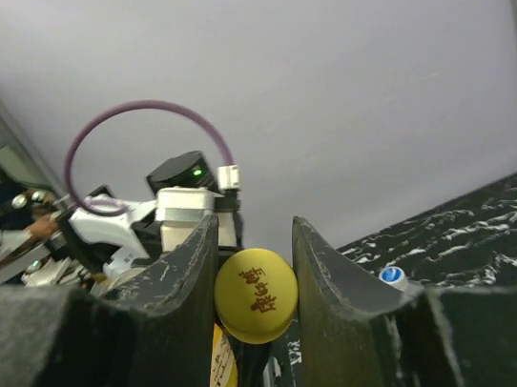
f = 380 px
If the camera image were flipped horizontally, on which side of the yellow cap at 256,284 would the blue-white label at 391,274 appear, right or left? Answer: Left
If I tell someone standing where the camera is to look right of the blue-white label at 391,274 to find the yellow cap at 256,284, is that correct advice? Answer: No
